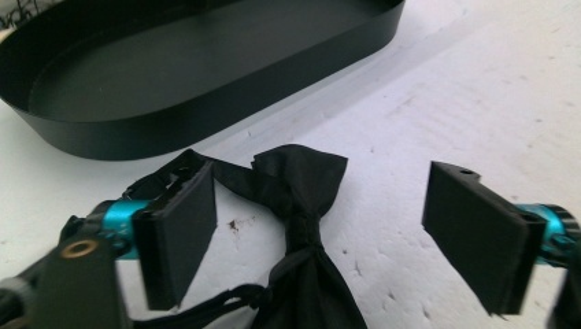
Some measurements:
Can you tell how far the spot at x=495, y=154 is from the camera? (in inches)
7
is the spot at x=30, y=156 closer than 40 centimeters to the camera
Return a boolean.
true
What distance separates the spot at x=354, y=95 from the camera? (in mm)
197
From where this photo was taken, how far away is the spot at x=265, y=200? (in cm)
14
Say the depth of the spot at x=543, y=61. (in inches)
9
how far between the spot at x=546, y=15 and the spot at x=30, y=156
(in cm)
41
